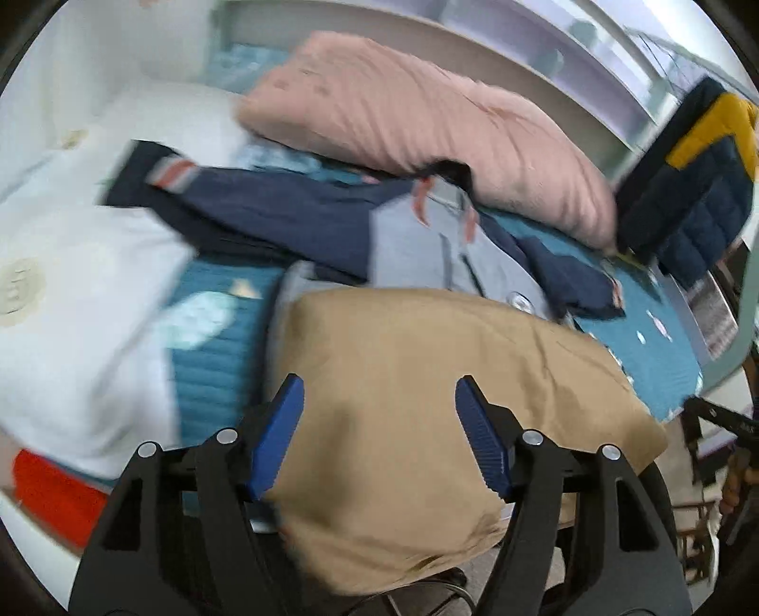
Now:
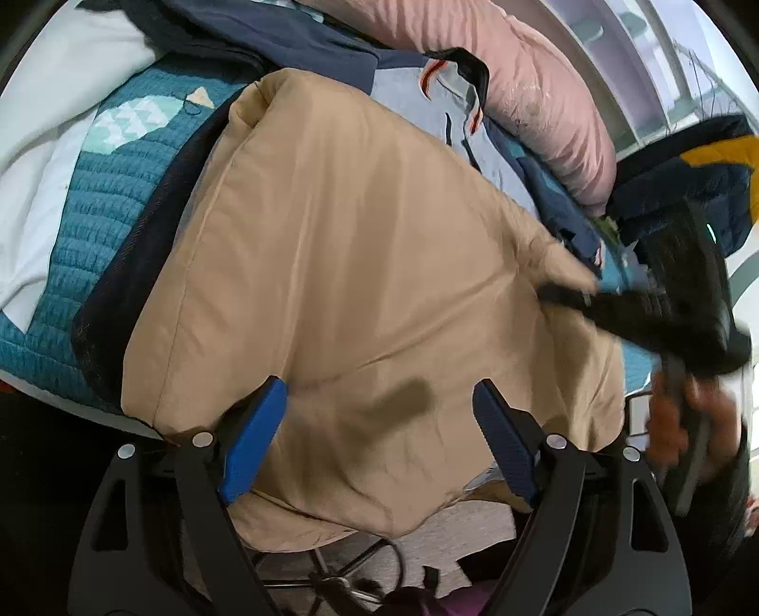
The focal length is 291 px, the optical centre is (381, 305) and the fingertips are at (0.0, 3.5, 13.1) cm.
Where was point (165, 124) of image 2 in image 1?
[228, 321]
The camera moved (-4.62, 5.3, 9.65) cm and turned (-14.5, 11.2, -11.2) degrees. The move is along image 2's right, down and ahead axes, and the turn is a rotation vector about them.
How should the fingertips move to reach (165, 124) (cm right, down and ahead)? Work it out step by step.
Match in image 1: (228, 321)
Lens distortion: too large to triangulate
Depth: about 14.3 cm
Right of the camera: about -16.5 cm
Down from the camera: about -13.9 cm
Offset = (right, down, depth) - fingertips = (-16.5, -13.9, 14.3) - (0.0, 3.5, 13.1) = (-16.5, -17.4, 1.2) cm
Would the fingertips close on that exact spot? no
